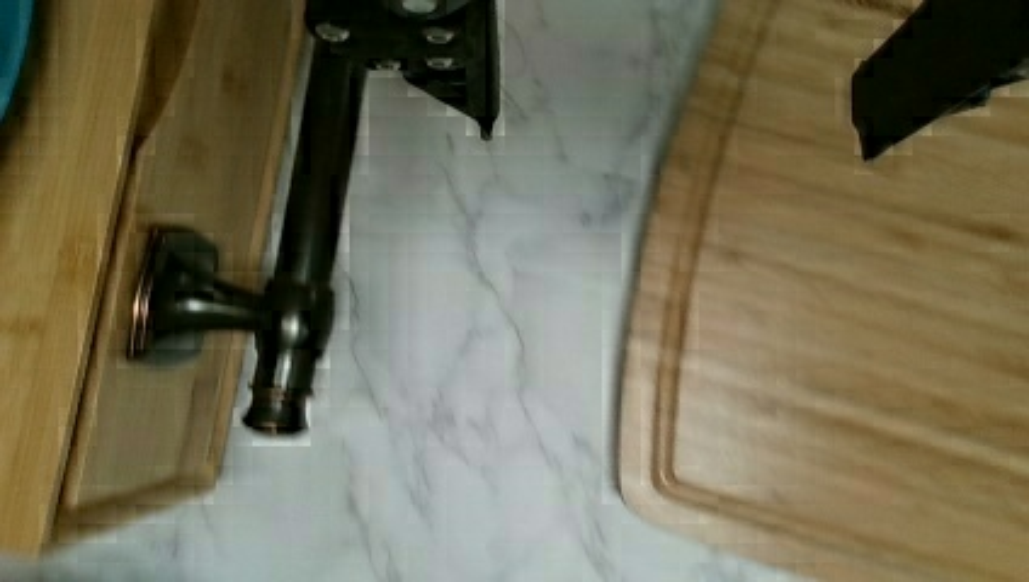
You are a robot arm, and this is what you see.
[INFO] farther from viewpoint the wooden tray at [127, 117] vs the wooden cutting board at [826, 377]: The wooden cutting board.
